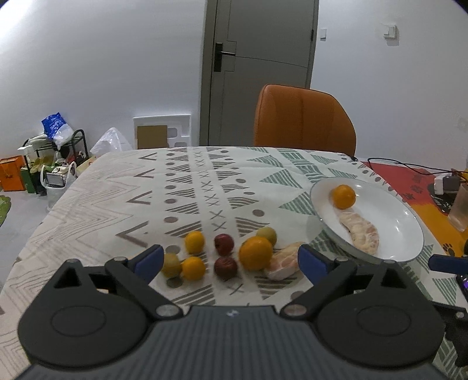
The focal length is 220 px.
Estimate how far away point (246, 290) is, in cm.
21.1
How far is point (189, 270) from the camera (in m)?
0.21
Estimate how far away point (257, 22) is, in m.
1.25
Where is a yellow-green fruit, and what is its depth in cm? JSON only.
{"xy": [171, 269], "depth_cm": 20.8}
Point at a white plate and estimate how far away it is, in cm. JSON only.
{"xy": [400, 232], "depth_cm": 27.8}
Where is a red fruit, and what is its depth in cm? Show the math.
Position in the image: (223, 242)
Edges: (215, 247), (233, 241)
Size in the image = sqrt((233 - 215)**2 + (247 - 241)**2) = 19 px
Real size ~ 2.2 cm
Depth = focal length * real size / size in the image = 220 * 2.2 / 19 = 25.5 cm
